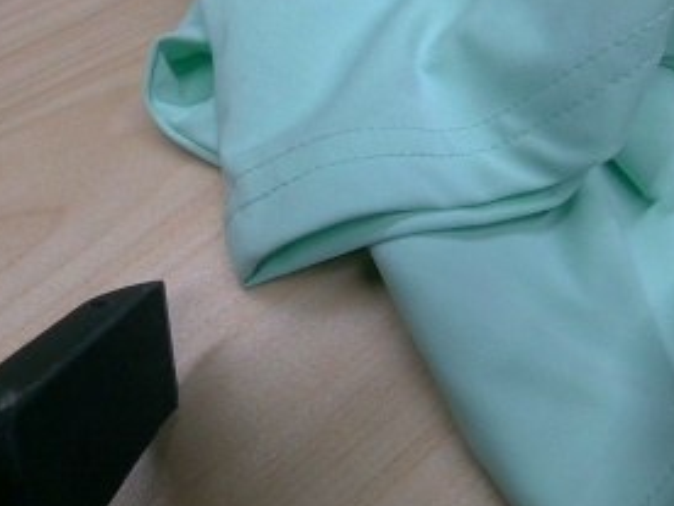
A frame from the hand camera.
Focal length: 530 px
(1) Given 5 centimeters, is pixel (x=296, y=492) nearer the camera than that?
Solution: no
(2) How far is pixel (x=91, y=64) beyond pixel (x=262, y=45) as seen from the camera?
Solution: 2.8 centimeters
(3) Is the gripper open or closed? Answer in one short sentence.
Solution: I can't tell, because only one black finger of the gripper is in view.
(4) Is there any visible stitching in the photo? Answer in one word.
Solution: Yes
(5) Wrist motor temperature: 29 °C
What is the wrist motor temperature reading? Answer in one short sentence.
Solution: The wrist motor temperature is 29 °C.
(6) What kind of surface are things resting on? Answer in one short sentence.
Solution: They are resting on a light surface with a wood grain.
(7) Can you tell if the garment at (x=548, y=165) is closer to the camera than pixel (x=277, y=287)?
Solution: yes
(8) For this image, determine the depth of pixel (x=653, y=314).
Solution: 8.7 centimeters
